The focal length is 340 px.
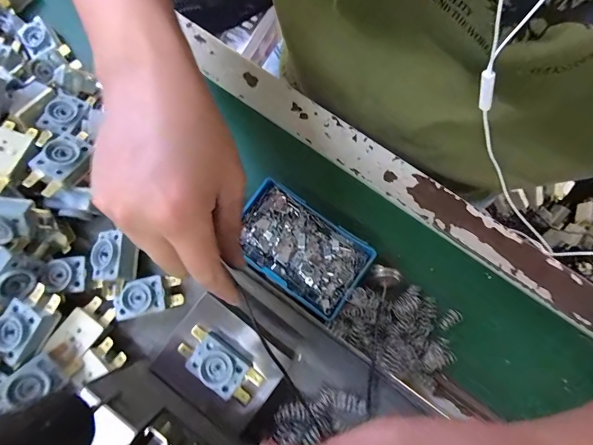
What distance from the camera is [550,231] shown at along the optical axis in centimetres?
67.8

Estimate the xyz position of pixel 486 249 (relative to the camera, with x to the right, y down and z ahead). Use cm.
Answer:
(17.0, 2.4, 30.4)

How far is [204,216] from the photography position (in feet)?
0.563

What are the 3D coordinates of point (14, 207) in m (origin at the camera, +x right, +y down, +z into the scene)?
(-0.197, -0.010, 0.238)

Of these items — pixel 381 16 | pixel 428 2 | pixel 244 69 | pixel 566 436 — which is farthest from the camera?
pixel 244 69

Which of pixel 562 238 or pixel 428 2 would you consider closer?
pixel 428 2

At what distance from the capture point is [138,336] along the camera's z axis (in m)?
0.272

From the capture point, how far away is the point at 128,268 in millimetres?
264

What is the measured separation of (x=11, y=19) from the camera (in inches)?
13.25

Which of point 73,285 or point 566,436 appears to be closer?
point 566,436

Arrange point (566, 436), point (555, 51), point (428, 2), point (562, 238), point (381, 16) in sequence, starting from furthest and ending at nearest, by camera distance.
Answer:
point (562, 238) → point (381, 16) → point (428, 2) → point (555, 51) → point (566, 436)

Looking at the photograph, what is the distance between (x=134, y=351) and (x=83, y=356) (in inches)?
1.38

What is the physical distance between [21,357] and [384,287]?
0.268 m

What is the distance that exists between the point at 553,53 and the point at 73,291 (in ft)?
1.202

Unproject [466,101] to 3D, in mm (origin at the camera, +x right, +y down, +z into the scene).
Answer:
(138, -98, 276)

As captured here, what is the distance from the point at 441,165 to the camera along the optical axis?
349 millimetres

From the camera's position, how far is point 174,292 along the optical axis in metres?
0.268

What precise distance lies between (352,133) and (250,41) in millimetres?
357

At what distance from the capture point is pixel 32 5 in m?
0.358

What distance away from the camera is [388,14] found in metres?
0.263

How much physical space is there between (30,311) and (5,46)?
239mm

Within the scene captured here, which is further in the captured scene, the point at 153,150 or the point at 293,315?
the point at 293,315

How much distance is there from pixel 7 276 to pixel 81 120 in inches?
5.36
